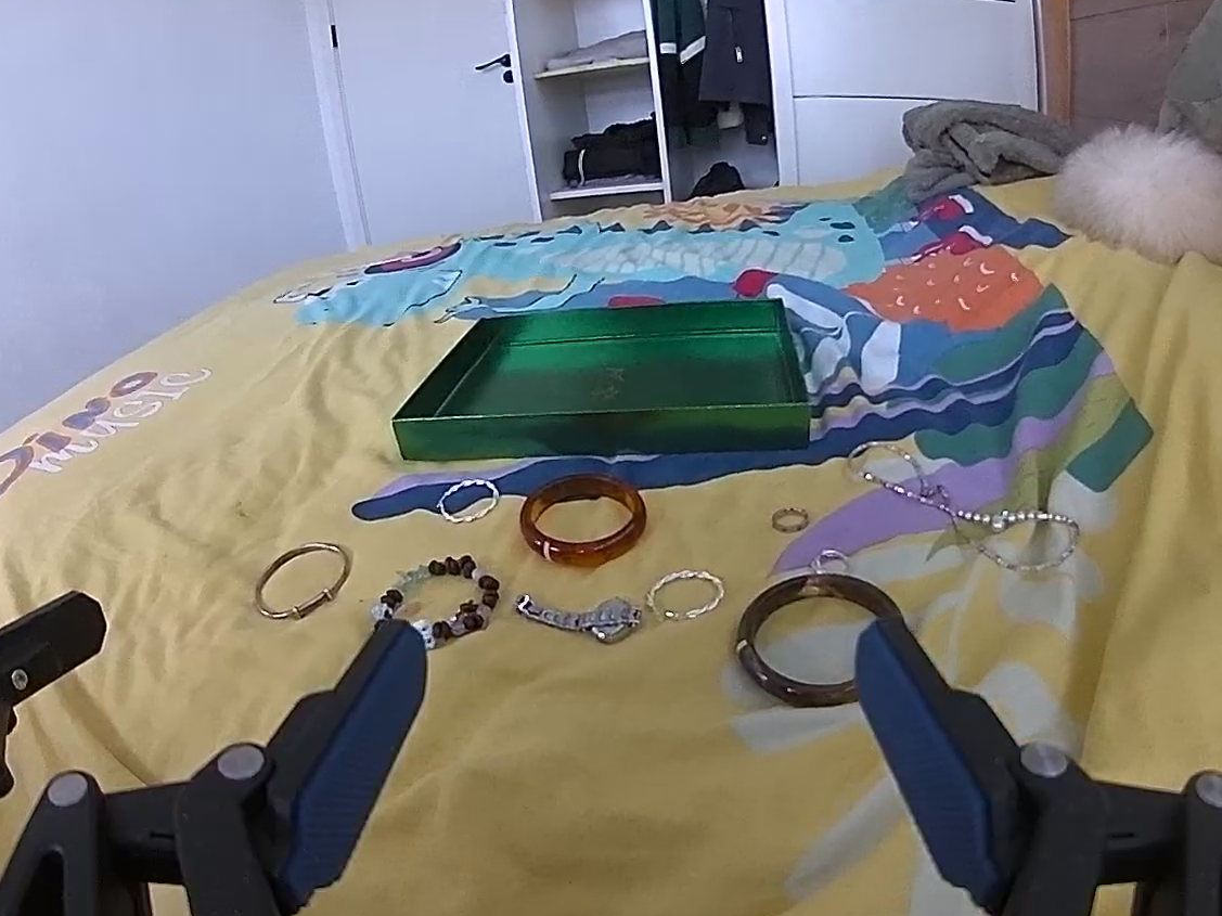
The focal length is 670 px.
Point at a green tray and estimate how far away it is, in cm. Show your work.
Pixel: (707, 375)
Endpoints: (421, 385), (802, 373)
Apparent size = √((802 − 421)² + (385 − 373)²) = 381 px
Physical size ≈ 31.8 cm
Distance = focal length × physical size / apparent size = 670 × 31.8 / 381 = 55.9 cm
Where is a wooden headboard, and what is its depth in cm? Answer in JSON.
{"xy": [1117, 33], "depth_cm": 82.3}
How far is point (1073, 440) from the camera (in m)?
0.33
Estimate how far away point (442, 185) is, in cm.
246.5
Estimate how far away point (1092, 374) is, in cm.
34.9
